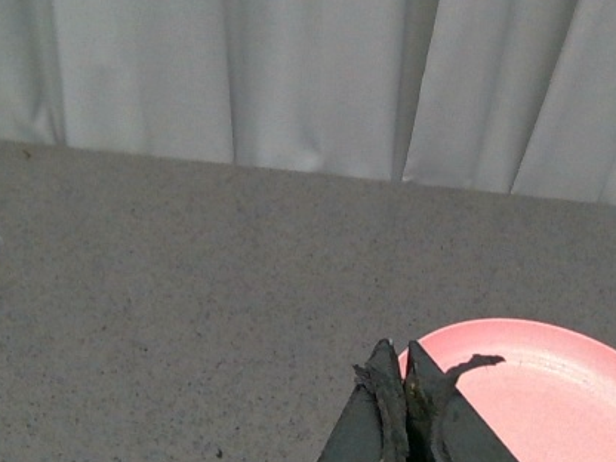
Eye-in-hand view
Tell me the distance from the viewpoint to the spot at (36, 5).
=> 0.65 m.
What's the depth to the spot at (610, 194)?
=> 0.66 m.
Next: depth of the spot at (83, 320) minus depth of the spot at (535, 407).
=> 0.07 m.
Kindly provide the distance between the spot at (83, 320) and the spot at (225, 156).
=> 0.29 m.
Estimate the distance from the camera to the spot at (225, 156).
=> 0.71 m.
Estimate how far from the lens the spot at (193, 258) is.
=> 0.56 m.
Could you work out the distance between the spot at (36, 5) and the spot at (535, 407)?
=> 0.63 m.
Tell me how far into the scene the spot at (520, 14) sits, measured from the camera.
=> 0.57 m.
